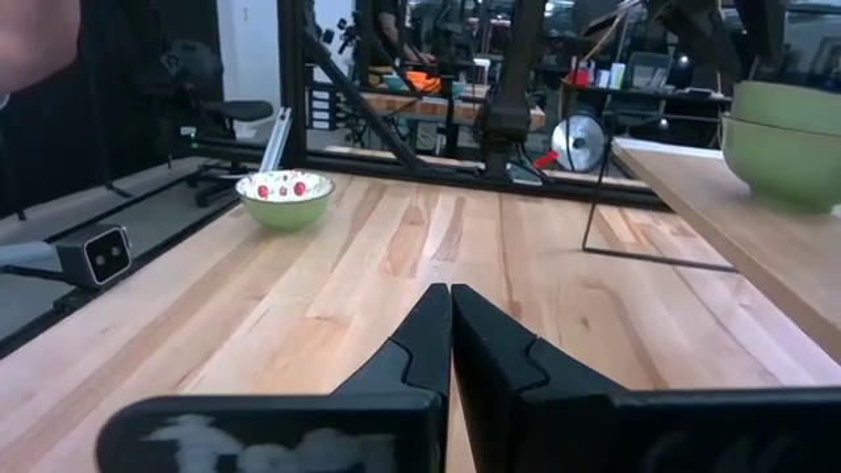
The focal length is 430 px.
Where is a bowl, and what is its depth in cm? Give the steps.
Position in the image: (281, 214)
Opposite edges: (242, 201), (327, 201)
Span in the image = 327 − 242 = 85 px
Real span ≈ 9.9 cm
Distance from the camera = focal length × real span ÷ span in the image = 430 × 9.9 ÷ 85 = 50.1 cm
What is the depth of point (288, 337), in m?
0.359
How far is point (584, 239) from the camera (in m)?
0.585
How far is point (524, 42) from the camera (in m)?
0.622
